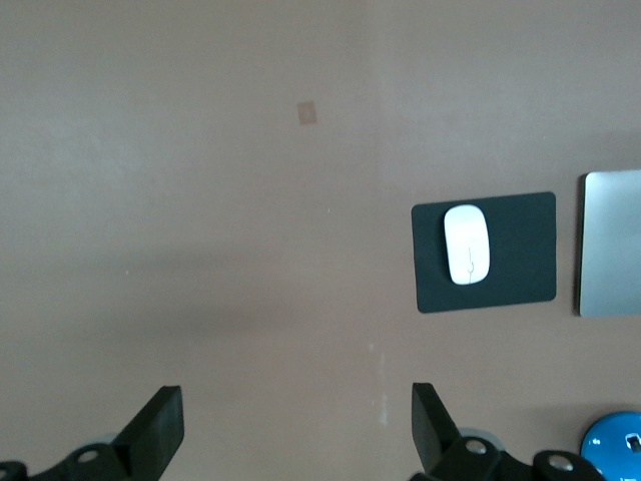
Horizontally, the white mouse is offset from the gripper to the right.
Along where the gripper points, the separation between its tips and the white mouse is 383 millimetres.
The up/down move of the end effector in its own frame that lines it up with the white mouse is 52 millimetres up.
